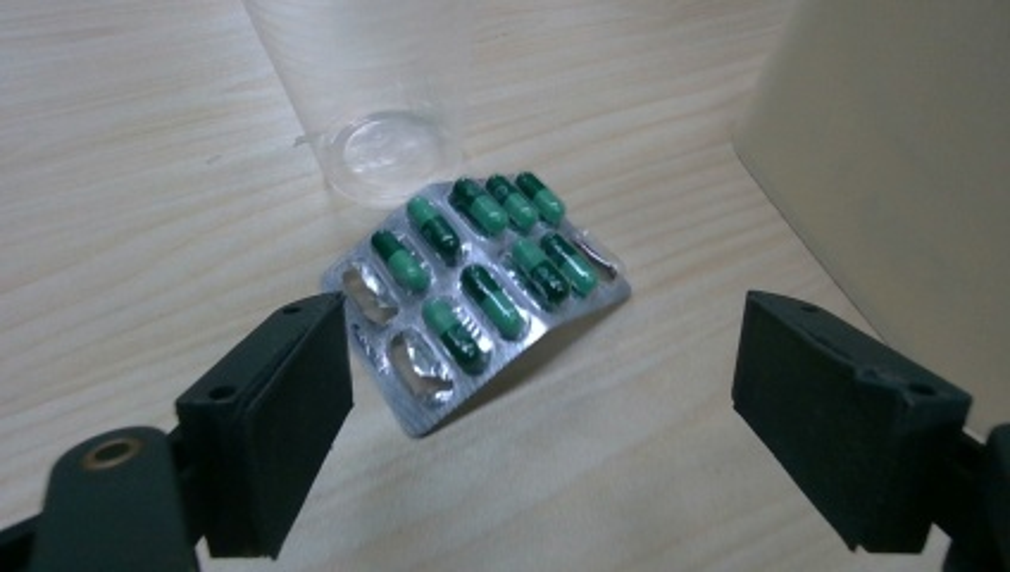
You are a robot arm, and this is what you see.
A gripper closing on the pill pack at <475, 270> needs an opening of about 8 cm.
